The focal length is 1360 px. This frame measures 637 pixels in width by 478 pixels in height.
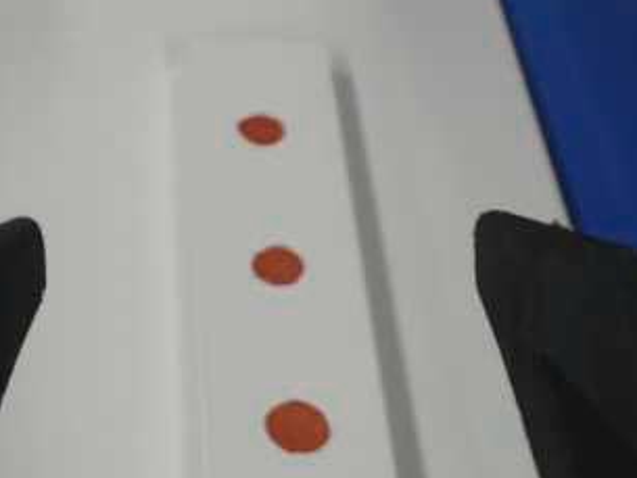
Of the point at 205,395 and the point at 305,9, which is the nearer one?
the point at 205,395

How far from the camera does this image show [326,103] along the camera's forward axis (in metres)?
0.49

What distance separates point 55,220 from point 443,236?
0.443 ft

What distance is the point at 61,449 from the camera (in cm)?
41.2

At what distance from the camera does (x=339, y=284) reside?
43.8 centimetres

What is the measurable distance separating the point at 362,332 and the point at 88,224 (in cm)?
10.5

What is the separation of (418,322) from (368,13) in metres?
0.15

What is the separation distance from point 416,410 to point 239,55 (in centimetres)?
15.2

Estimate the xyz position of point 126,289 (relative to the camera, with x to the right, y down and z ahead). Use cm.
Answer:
(-6.4, 1.7, 45.0)

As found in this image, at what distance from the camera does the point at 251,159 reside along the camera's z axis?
46.9 centimetres

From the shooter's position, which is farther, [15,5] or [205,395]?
[15,5]

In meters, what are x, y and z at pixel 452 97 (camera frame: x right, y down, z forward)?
(0.051, -0.054, 0.520)

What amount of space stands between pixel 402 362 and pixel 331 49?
0.473 feet

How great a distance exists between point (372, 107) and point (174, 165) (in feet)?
0.27

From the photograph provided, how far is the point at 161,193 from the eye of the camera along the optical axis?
18.71 inches

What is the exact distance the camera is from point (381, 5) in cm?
54.8

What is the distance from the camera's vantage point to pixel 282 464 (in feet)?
1.30

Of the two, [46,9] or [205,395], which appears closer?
[205,395]

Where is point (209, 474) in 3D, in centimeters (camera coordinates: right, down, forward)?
(-3.1, 6.7, 39.2)

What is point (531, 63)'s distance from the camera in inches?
21.19

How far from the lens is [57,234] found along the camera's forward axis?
1.509 ft
